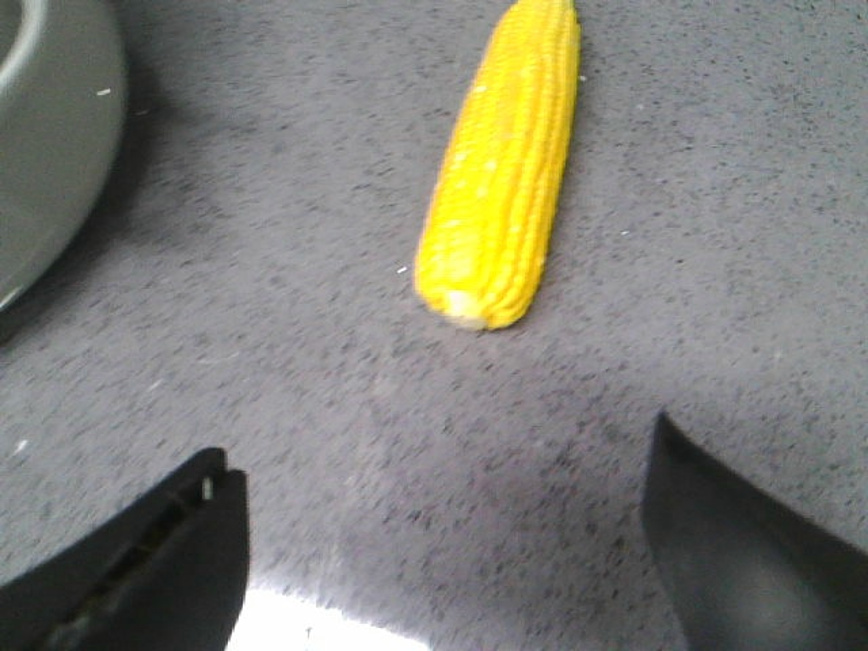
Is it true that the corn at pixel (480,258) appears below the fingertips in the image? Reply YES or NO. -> NO
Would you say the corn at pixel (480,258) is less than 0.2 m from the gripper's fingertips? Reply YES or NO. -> YES
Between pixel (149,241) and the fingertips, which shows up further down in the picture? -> the fingertips
